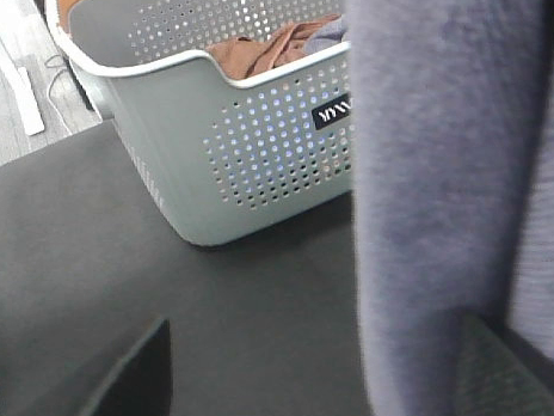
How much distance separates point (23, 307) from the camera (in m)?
0.539

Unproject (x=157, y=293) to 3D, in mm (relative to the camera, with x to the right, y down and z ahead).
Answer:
(-101, 72, 516)

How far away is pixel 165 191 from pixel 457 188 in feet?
1.375

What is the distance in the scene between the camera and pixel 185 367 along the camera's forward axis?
0.453 m

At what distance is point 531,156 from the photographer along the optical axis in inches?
3.94

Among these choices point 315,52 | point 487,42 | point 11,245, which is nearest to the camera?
point 487,42

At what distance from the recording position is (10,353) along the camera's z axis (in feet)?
1.656

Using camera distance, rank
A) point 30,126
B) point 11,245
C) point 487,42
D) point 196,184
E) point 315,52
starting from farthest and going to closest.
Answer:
point 30,126 → point 315,52 → point 11,245 → point 196,184 → point 487,42

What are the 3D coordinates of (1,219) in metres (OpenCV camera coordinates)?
(-0.282, 0.012, 0.639)

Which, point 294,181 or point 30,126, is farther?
point 30,126

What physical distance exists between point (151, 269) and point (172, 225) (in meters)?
0.045

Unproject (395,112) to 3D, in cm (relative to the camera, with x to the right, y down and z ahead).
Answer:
(2.0, -1.6, 9.9)

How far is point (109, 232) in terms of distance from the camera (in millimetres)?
587

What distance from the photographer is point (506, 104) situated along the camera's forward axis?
9.5cm

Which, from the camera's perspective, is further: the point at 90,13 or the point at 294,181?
the point at 90,13

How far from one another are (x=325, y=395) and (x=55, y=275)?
285 millimetres

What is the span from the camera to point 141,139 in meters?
0.465

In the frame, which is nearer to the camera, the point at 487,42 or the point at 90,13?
the point at 487,42

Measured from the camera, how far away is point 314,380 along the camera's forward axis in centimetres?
42.1

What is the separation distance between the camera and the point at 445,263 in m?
0.110

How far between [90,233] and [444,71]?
54.2 centimetres

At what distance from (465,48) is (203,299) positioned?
0.432 meters

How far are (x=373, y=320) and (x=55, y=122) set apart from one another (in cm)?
228.1
